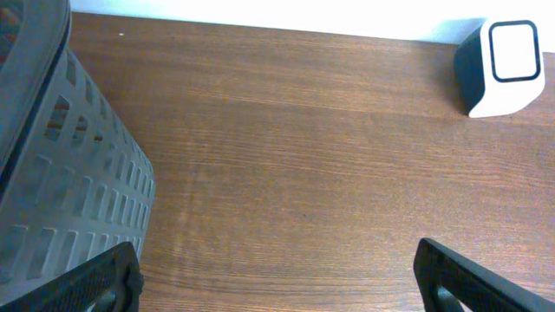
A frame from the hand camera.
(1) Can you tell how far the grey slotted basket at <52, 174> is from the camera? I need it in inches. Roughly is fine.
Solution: 7 inches from the camera.
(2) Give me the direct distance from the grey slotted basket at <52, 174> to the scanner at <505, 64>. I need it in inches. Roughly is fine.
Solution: Somewhere around 21 inches.
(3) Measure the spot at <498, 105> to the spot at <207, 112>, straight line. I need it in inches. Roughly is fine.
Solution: 17 inches
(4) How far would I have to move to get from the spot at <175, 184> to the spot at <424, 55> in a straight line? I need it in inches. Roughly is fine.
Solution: About 18 inches apart.
